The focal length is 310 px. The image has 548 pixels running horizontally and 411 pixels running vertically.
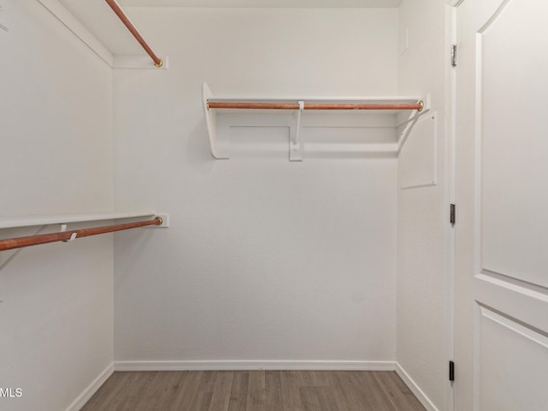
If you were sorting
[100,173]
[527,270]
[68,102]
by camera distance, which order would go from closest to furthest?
[527,270]
[68,102]
[100,173]

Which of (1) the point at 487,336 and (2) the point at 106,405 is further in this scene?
(2) the point at 106,405

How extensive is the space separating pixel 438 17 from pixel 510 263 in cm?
125

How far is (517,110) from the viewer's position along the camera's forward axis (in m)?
1.12

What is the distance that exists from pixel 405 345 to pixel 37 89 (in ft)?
7.87

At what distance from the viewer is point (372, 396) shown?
183cm

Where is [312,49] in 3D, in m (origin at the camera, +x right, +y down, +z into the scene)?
(0.25, -1.04, 2.10)

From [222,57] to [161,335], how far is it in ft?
6.21

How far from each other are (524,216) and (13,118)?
1924 millimetres

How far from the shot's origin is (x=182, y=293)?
206cm

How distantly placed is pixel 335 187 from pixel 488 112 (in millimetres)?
982

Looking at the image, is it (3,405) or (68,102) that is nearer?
(3,405)

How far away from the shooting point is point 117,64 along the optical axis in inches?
79.6

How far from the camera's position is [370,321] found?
212 centimetres

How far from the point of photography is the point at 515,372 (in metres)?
1.14

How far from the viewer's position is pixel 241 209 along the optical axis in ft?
6.84

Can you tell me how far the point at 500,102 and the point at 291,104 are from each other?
0.99 meters

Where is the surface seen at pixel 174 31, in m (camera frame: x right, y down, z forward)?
(-0.66, -1.15, 2.04)

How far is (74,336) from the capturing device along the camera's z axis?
161cm

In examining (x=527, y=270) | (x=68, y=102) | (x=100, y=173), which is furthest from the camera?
(x=100, y=173)

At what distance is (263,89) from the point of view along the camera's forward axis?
208cm

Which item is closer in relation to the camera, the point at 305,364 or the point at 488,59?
the point at 488,59

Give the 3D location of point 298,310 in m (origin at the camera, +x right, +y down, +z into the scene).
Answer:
(0.16, 0.70, 2.10)
